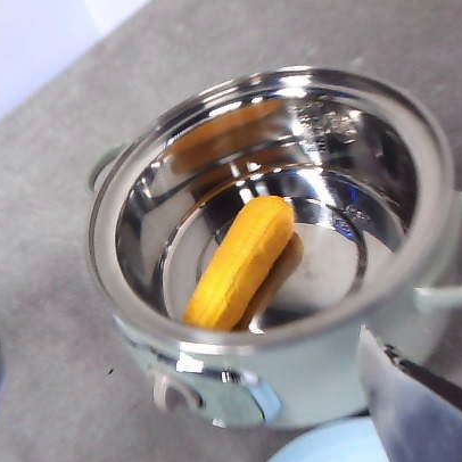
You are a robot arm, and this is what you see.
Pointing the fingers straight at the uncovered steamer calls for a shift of 49mm to the right and 114mm down.
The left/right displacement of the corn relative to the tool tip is 41mm to the right.
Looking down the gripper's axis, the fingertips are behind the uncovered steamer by 132mm.
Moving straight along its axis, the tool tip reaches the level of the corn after 220mm.
